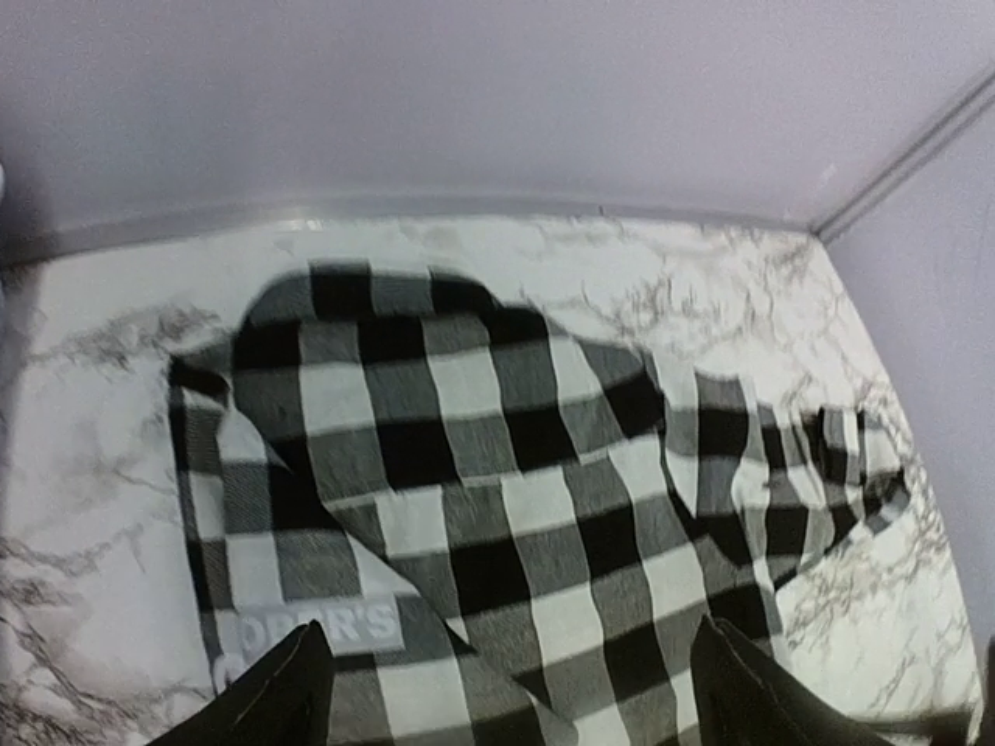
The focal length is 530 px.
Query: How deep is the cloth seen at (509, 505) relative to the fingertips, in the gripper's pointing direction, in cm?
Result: Around 17.4cm forward.
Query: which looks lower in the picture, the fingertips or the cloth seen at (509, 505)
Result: The fingertips are lower in the picture.
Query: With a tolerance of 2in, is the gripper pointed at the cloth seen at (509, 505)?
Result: no
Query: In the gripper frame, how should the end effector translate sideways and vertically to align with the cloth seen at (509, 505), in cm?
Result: It's 0.1cm left and 9.7cm down in the gripper's frame.
